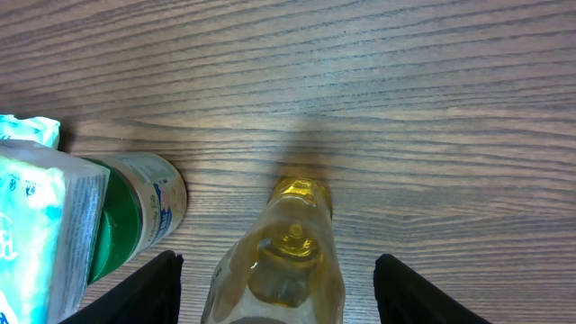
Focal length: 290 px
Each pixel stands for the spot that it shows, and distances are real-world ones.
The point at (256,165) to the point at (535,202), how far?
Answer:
19.0 centimetres
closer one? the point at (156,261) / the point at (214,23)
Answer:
the point at (156,261)
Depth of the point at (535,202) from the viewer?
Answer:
19.2 centimetres
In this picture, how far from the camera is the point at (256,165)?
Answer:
21.1 centimetres
